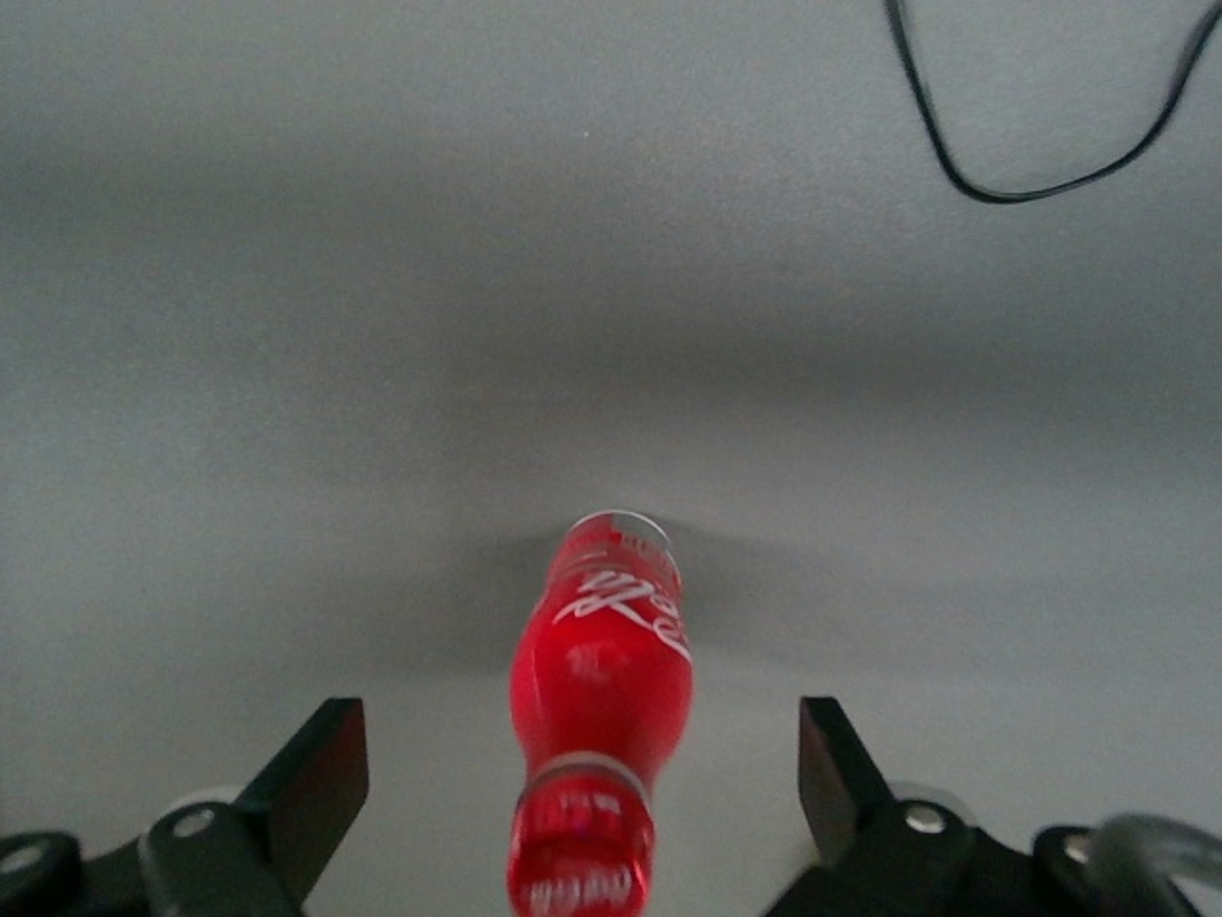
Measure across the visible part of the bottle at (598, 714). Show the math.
Physical size ≈ 4.4 cm
Edges: (511, 713), (685, 716)
Size in the image = sqrt((685 - 511)^2 + (716 - 713)^2) = 174 px
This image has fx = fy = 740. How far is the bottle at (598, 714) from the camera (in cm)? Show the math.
Distance from the camera = focal length * physical size / size in the image = 740 * 4.4 / 174 = 18.7 cm
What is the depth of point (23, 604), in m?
0.32
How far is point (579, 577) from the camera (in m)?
0.22
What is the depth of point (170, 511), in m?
0.31
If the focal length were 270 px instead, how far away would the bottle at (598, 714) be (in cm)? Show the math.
Distance from the camera = focal length * physical size / size in the image = 270 * 4.4 / 174 = 6.8 cm
